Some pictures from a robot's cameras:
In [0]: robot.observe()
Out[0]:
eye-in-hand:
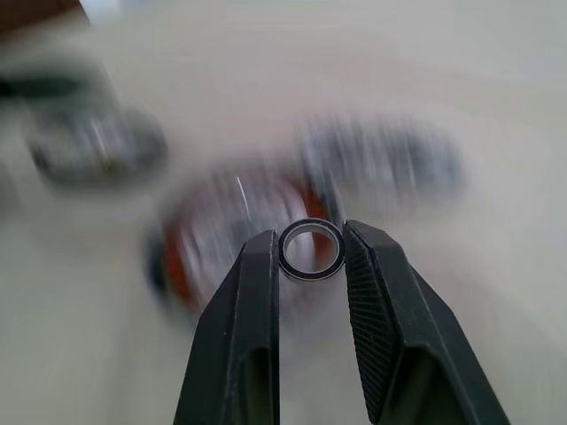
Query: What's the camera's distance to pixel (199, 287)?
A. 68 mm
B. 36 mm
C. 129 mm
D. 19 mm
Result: C
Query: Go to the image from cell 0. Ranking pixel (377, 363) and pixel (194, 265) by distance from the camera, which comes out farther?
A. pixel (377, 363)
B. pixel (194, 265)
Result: B
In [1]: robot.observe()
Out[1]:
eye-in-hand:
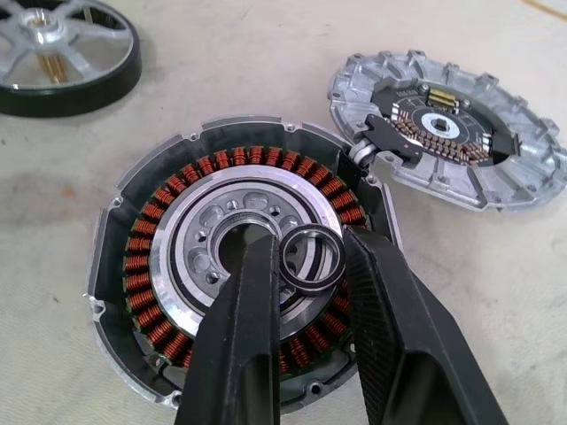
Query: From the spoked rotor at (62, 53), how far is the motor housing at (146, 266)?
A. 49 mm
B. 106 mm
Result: B
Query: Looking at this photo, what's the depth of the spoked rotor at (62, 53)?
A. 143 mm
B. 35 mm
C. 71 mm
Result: A
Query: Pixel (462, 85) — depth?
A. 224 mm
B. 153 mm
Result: B
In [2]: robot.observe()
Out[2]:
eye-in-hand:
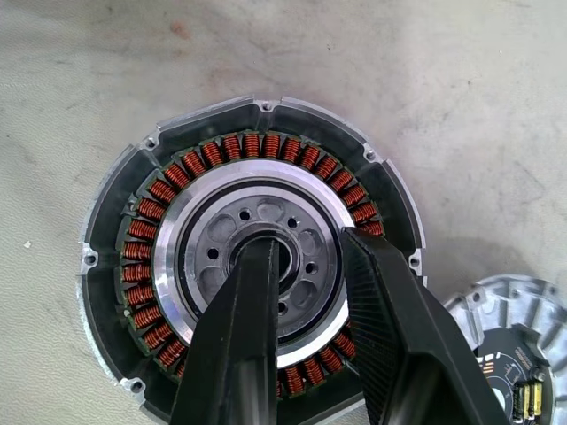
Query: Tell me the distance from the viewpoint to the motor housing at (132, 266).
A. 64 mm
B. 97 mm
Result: B
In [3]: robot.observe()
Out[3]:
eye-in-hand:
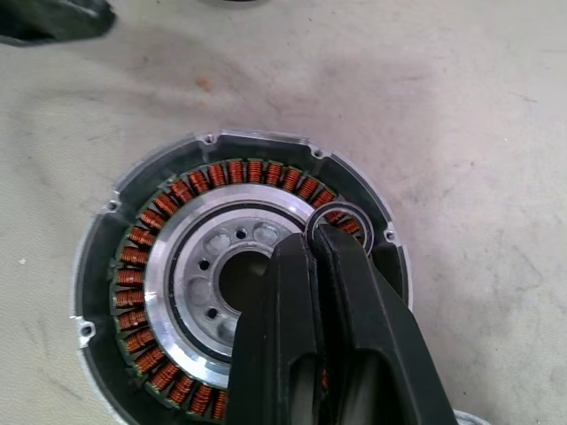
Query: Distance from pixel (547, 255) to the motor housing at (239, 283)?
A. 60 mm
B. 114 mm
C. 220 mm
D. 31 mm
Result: B
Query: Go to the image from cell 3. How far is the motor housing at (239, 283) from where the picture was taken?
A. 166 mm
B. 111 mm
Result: B
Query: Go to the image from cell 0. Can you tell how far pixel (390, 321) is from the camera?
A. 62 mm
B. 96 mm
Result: A
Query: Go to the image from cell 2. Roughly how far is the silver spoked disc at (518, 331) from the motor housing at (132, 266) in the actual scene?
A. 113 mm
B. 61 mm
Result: A
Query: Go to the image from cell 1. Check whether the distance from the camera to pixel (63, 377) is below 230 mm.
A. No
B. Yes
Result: B
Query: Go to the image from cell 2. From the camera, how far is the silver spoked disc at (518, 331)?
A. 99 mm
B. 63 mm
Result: A
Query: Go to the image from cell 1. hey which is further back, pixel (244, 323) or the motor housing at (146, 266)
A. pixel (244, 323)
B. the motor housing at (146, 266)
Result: B
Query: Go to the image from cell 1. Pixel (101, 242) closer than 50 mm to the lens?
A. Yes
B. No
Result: B
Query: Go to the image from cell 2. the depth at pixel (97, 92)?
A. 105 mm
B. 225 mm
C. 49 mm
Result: A
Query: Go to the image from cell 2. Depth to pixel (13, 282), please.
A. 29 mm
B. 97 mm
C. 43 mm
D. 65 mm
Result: B
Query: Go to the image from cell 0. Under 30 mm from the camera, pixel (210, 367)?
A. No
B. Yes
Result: A
